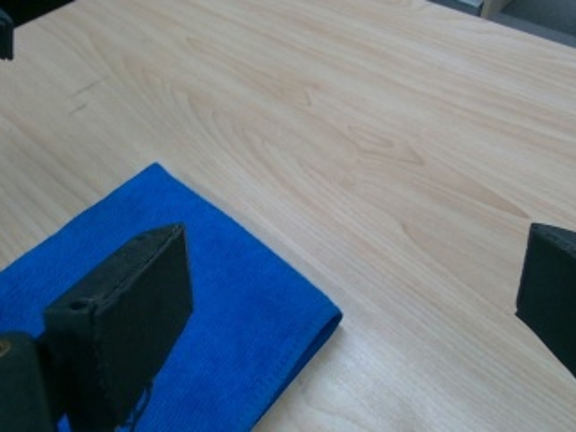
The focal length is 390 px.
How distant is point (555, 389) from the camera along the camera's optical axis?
0.552 ft

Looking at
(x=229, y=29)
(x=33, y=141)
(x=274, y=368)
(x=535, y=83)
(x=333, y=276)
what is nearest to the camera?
(x=274, y=368)

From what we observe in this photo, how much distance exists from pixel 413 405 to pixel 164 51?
1.139ft

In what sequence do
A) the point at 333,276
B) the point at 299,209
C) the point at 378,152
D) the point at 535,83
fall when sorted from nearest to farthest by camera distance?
the point at 333,276
the point at 299,209
the point at 378,152
the point at 535,83

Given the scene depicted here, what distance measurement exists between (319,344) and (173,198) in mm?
115

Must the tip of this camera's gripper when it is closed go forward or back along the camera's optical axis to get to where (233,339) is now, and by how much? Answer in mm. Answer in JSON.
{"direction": "forward", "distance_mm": 72}

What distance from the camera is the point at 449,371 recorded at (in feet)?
0.588

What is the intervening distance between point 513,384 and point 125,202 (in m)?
0.222

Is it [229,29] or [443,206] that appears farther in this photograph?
[229,29]

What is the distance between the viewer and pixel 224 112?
306 mm

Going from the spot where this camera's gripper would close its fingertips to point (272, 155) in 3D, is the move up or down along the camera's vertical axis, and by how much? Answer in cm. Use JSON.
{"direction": "up", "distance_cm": 4.8}

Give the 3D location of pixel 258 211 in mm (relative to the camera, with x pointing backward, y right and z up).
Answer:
(-247, -18, 3)

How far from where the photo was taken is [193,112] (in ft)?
1.017

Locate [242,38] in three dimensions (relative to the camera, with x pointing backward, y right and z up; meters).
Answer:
(-0.364, -0.041, 0.163)

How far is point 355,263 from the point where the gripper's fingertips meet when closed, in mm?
110

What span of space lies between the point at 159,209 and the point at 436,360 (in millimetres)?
166

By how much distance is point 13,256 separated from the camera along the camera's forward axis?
250 millimetres

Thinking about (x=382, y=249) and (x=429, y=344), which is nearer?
(x=429, y=344)

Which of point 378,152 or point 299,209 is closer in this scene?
point 299,209

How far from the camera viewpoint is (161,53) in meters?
0.364

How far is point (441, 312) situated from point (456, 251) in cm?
3.9

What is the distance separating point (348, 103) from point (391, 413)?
0.214 meters

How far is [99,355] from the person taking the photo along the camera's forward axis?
63mm

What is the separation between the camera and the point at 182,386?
0.178 metres

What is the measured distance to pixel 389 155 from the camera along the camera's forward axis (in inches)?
10.28

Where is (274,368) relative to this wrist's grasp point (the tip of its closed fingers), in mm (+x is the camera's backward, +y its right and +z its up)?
(-59, -24, -59)

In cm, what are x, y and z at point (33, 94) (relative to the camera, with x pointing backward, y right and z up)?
(-34.7, -21.4, 10.3)
